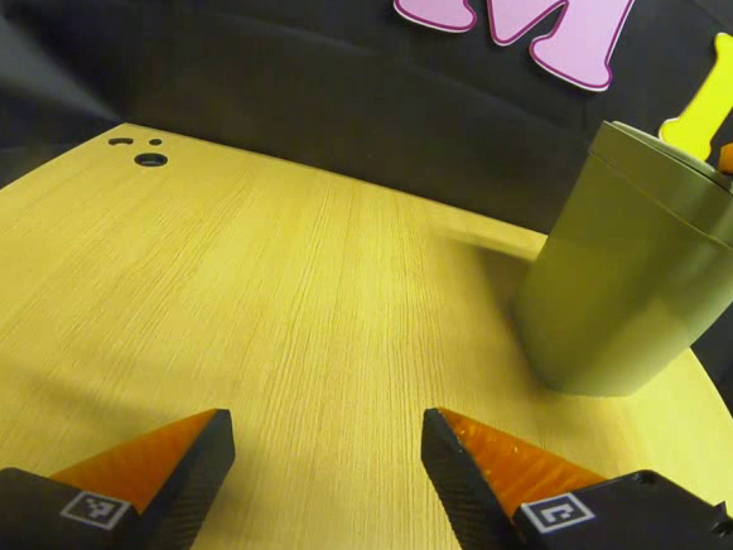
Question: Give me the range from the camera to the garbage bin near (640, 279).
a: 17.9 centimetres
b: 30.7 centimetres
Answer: b

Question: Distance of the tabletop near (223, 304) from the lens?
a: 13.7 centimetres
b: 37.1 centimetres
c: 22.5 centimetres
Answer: b

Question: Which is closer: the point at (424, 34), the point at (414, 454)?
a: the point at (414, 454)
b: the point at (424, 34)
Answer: a

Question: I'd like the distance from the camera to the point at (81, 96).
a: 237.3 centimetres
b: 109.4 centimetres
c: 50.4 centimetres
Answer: c

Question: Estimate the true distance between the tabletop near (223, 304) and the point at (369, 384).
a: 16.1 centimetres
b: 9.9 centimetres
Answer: a

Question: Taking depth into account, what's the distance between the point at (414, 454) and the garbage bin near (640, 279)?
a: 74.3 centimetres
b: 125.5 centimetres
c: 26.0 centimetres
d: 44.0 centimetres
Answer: c

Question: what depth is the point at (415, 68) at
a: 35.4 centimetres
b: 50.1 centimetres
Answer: b

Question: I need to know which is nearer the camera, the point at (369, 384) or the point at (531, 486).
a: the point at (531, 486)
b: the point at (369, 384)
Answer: a

